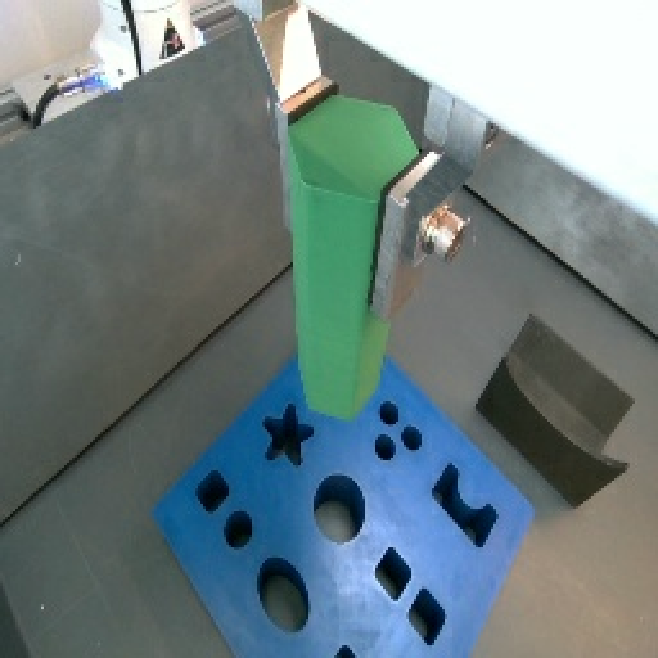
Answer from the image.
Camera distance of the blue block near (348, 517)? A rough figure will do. About 37 cm.
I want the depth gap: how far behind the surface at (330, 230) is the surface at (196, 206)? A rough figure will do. About 31 cm.
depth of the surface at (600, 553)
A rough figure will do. About 38 cm.
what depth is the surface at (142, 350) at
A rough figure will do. About 41 cm.
